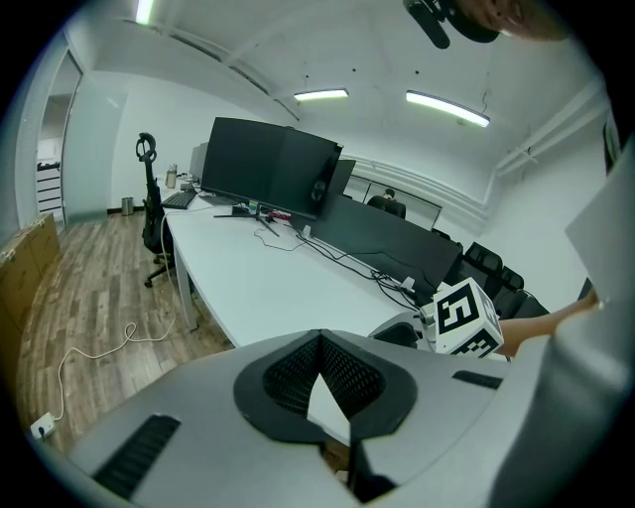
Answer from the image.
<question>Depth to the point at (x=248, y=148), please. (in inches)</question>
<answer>around 21.6 inches</answer>
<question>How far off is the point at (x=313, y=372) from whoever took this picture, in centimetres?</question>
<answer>around 8.7 centimetres</answer>
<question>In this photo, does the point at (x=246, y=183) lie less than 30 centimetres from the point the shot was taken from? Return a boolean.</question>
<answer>false</answer>
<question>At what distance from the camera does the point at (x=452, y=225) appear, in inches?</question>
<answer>around 96.5 inches</answer>
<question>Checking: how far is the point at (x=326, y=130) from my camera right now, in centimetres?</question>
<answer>around 322.4 centimetres</answer>
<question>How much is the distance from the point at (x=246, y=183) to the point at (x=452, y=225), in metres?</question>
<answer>around 3.639 metres</answer>
